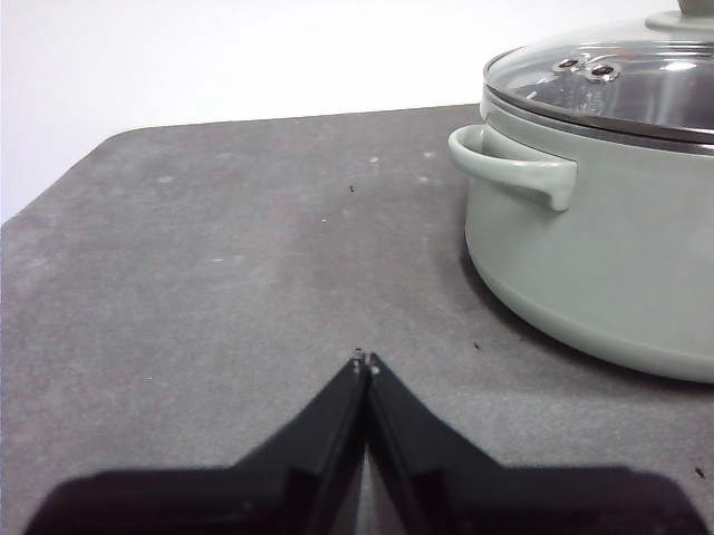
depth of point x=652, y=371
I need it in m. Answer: 0.267
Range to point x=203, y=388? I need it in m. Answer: 0.294
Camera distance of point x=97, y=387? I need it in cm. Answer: 30.0
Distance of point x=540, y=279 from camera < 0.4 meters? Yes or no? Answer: yes
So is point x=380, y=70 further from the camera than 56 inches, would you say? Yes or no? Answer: no
